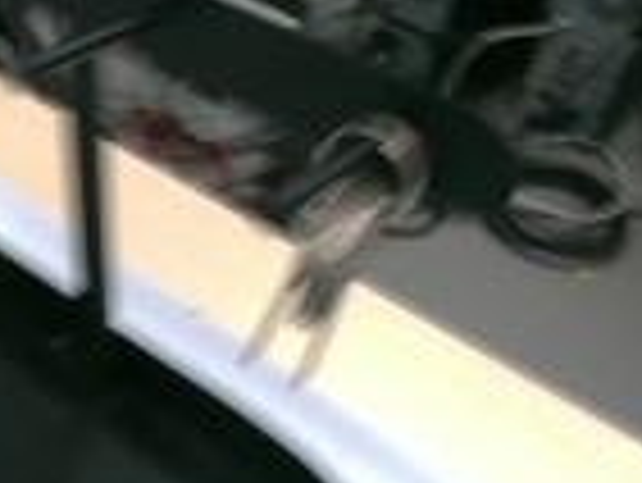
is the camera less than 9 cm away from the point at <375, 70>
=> nope
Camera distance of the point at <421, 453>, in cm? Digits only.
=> 38.0
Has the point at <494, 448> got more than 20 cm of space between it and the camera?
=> yep
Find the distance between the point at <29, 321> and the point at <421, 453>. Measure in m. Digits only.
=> 0.160
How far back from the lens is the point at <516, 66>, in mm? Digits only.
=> 1793
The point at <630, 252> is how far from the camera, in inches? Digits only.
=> 64.9
